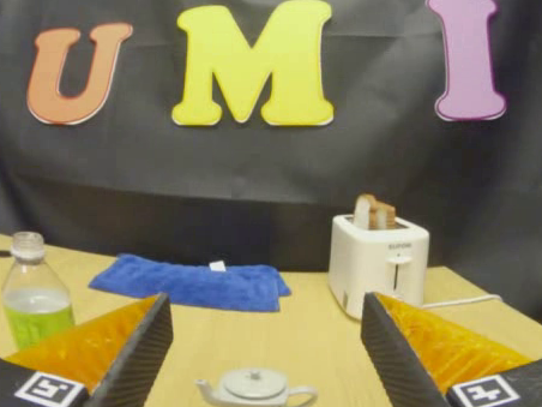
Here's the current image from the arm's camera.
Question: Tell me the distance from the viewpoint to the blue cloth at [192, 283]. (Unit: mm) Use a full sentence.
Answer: The blue cloth at [192, 283] appears at a camera distance of 712 millimetres.

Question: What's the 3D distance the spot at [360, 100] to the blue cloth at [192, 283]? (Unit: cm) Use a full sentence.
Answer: distance from the spot at [360, 100] to the blue cloth at [192, 283] is roughly 52.3 centimetres

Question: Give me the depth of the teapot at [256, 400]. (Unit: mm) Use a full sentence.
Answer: The teapot at [256, 400] sits 287 millimetres from the camera.

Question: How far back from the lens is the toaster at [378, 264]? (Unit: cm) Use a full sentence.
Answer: Seen from the camera, the toaster at [378, 264] lies at a depth of 54.7 centimetres.

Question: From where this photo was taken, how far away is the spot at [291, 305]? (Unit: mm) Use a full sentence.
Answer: The spot at [291, 305] appears at a camera distance of 673 millimetres.

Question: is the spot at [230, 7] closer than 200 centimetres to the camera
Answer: Yes.

